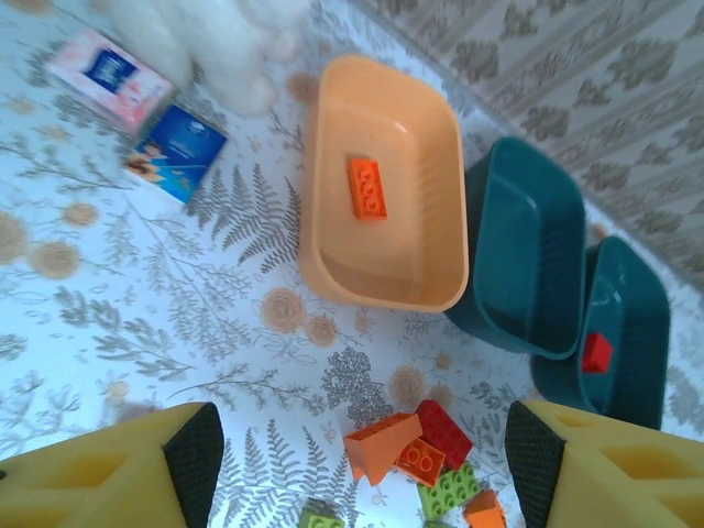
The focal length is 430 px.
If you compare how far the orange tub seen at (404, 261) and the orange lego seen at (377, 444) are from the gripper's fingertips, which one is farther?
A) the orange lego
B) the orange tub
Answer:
B
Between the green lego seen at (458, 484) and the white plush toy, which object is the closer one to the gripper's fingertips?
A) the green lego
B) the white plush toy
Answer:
B
